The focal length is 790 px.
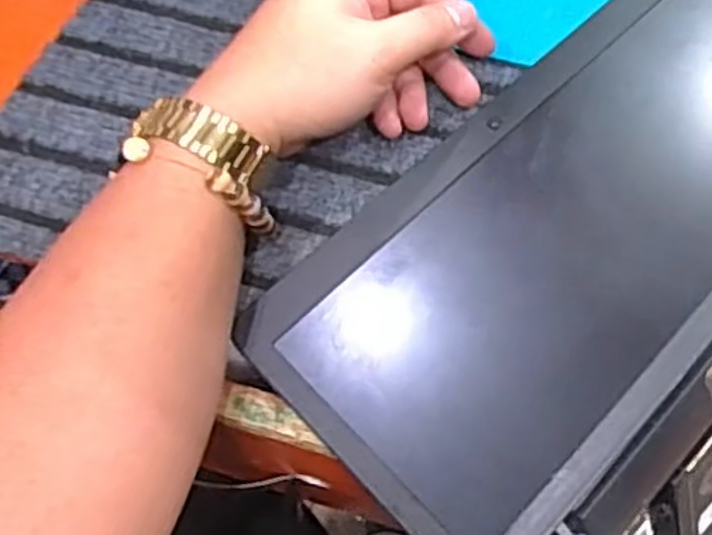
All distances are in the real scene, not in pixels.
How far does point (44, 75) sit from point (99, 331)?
0.722 ft

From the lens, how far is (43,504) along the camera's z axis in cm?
32.9

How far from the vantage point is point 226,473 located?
1.591 ft

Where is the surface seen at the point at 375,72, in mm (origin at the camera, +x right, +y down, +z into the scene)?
(10, -93, 377)

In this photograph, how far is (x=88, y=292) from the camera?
13.52 inches

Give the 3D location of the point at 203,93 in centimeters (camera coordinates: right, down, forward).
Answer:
(-6.6, -8.0, 37.9)

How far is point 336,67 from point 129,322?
0.14 meters

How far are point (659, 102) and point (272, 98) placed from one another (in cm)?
20.0

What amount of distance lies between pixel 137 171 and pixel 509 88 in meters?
0.19

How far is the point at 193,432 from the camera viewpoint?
1.192 ft

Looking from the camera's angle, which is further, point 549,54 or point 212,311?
point 549,54

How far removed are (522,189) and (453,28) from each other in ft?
0.29

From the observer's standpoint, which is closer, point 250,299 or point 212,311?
point 212,311

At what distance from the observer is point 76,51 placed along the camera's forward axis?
50.2 cm

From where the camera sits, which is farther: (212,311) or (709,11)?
(709,11)

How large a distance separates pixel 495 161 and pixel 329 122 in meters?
0.09

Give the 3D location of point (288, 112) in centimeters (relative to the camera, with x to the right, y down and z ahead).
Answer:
(-2.9, -7.2, 37.4)

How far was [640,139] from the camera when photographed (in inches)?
15.49

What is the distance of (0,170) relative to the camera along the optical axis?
0.47 meters

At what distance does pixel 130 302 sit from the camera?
0.34m

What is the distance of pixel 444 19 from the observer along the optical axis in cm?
38.7
